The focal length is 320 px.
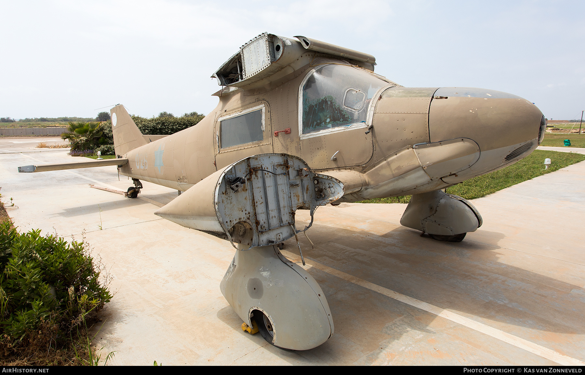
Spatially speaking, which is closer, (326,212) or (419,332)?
(419,332)

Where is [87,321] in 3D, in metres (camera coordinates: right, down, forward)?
(-2.28, 1.49, 3.50)

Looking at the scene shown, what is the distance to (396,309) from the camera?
12.1ft

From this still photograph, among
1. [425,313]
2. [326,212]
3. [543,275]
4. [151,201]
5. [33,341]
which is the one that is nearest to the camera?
[33,341]

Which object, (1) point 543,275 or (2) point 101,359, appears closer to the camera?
(2) point 101,359

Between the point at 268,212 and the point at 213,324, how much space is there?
1.45 metres

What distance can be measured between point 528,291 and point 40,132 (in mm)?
93226

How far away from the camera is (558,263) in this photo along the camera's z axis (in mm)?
4883

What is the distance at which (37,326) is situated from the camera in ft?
9.36

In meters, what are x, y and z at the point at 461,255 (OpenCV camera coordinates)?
(2.85, 1.15, 5.32)

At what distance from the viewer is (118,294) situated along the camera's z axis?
4180 mm

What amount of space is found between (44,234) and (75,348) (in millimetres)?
4768

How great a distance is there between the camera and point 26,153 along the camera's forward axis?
27.0 m

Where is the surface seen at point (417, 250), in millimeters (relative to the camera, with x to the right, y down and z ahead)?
(2206, 1116, 5586)

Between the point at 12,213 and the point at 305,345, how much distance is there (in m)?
9.07

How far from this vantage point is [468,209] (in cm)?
566

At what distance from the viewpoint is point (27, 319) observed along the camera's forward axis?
279 centimetres

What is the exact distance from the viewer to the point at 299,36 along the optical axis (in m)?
4.23

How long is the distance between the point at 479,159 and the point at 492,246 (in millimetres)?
3170

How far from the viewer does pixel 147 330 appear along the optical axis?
133 inches

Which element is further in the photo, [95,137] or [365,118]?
[95,137]

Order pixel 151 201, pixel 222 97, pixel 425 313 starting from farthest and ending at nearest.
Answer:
1. pixel 151 201
2. pixel 222 97
3. pixel 425 313

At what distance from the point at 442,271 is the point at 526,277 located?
3.57ft
